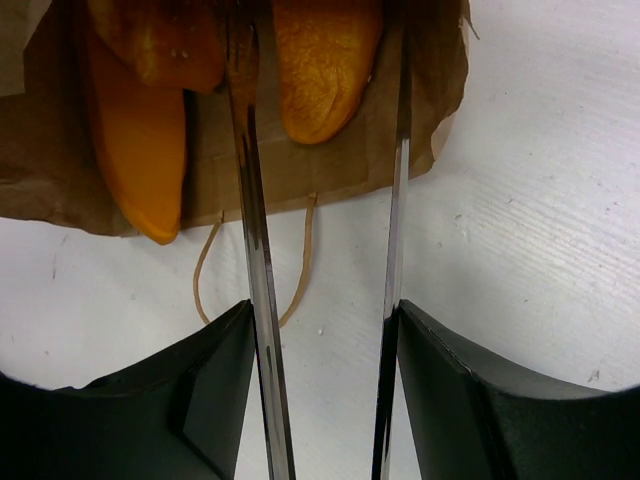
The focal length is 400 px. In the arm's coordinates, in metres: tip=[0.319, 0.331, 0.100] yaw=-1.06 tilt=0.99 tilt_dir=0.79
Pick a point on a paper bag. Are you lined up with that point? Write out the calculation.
Paper bag: at (52, 184)
Where the gripper would land if lowered vertically: (384, 285)
Gap right in the picture ~ -0.171 m
Gap up in the picture ~ 0.057 m
Picture right, in the arm's axes = (cos(yaw), sin(yaw)) = (cos(-1.06), sin(-1.06)) = (0.489, -0.872)
Picture up, in the arm's axes = (-sin(yaw), cos(yaw)) = (0.872, 0.489)
Move = gap right * picture right + gap up * picture up = -0.171 * (0.489, -0.872) + 0.057 * (0.872, 0.489) = (-0.034, 0.177) m
New position = tip + move = (0.319, 0.331) + (-0.034, 0.177) = (0.285, 0.508) m
Distance to move = sqrt((-0.034)**2 + 0.177**2) = 0.180 m
Lined up (within 0.02 m)? 0.180 >= 0.02, so no
